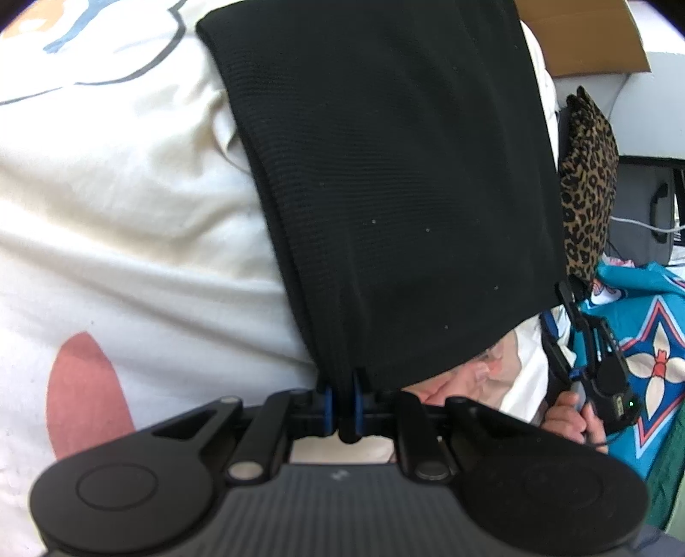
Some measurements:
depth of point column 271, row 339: 6 inches
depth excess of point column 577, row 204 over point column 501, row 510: 11 inches
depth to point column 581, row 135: 13 inches
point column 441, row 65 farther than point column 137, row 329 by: 2 inches
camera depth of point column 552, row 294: 13 inches
